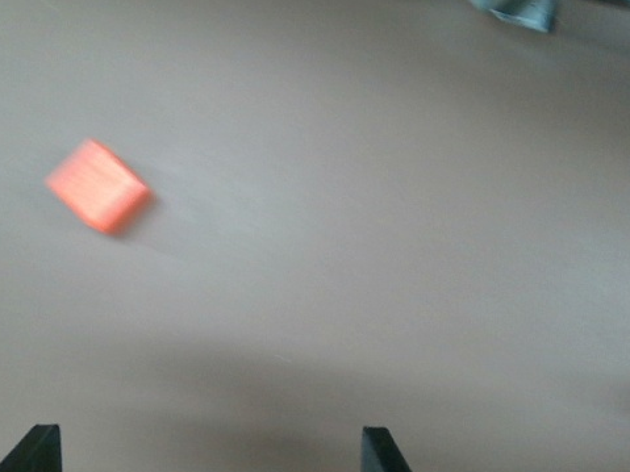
Does the orange-red cube lie left or right of the jaws? Return JSON. -> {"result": "left"}
Along the gripper's pointing direction, how far is the fingertip plane from the orange-red cube in m? Return JSON. -> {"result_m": 0.225}
